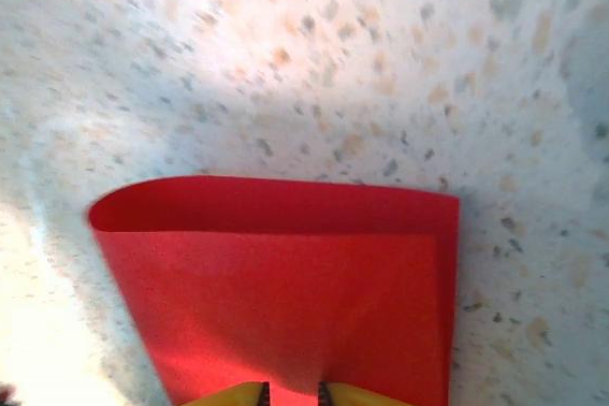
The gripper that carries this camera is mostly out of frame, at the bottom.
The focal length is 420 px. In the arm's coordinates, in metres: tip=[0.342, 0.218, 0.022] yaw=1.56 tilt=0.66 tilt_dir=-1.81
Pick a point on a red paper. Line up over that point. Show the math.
Red paper: at (288, 284)
Going straight down, the gripper lands at: (324, 377)
Gap right in the picture ~ -0.009 m
Gap up in the picture ~ 0.023 m
Picture right, in the arm's axes = (cos(yaw), sin(yaw)) = (cos(1.56), sin(1.56)) = (0.011, 1.000)
Picture up, in the arm's axes = (-sin(yaw), cos(yaw)) = (-1.000, 0.011)
Move = gap right * picture right + gap up * picture up = -0.009 * (0.011, 1.000) + 0.023 * (-1.000, 0.011) = (-0.023, -0.009) m
New position = tip + move = (0.342, 0.218) + (-0.023, -0.009) = (0.319, 0.209) m
Length of the move = sqrt((-0.023)**2 + (-0.009)**2) = 0.025 m
Already lined up (within 0.02 m)? 0.025 >= 0.02, so no
